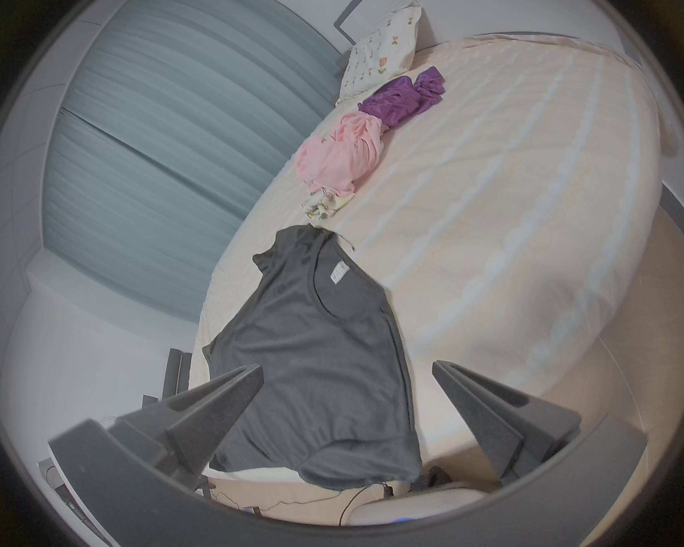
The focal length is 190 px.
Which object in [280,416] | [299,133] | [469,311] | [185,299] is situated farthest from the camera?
[185,299]

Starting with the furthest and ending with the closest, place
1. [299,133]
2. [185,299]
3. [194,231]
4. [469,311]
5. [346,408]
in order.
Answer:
[185,299], [194,231], [299,133], [346,408], [469,311]

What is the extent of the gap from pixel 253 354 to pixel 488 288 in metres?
0.416

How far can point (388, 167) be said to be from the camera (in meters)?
0.304

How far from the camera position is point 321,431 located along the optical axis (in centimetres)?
17.8

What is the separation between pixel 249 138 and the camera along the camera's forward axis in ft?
3.833

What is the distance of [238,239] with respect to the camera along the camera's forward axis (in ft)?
3.508

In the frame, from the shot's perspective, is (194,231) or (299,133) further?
(194,231)

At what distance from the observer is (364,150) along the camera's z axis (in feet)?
0.991

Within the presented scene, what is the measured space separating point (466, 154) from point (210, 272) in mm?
2260

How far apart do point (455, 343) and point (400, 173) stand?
0.259 metres

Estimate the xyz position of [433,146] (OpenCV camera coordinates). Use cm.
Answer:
(14.7, -20.3, 24.4)

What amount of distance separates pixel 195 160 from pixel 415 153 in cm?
169.6

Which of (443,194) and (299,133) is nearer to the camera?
(443,194)

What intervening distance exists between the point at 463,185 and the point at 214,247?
2.029 m

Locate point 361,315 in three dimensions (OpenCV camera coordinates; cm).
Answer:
(2.2, 4.9, 21.4)

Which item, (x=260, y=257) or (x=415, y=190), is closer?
(x=415, y=190)

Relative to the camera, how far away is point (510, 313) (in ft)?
0.375

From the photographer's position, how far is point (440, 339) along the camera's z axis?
0.481ft

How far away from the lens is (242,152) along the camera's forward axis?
121.6cm

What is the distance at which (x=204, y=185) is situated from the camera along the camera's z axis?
1.255 m

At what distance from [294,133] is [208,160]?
2.395ft

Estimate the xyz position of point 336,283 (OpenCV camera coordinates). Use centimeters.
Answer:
(-0.7, 1.4, 27.0)
